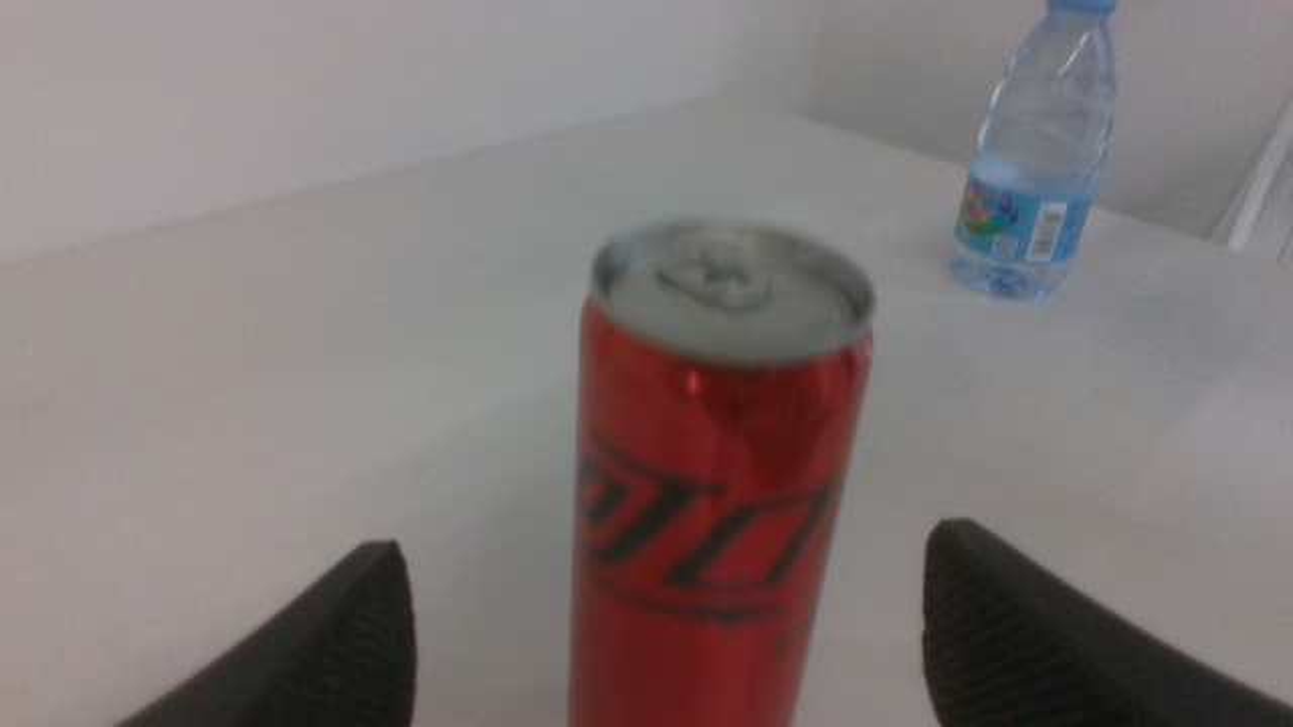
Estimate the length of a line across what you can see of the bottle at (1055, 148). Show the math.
Real span ≈ 5.9 cm
Opposite edges: (982, 129), (1103, 161)
Span in the image = √((1103 − 982)² + (161 − 129)²) = 125 px
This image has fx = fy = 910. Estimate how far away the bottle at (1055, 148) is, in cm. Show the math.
Depth = focal length × real span ÷ span in the image = 910 × 5.9 ÷ 125 = 43.0 cm
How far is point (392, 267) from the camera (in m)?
0.498
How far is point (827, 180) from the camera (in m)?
0.668
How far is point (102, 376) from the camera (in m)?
0.388
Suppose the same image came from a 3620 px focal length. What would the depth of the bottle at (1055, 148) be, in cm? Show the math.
Depth = focal length × real span ÷ span in the image = 3620 × 5.9 ÷ 125 = 170.9 cm
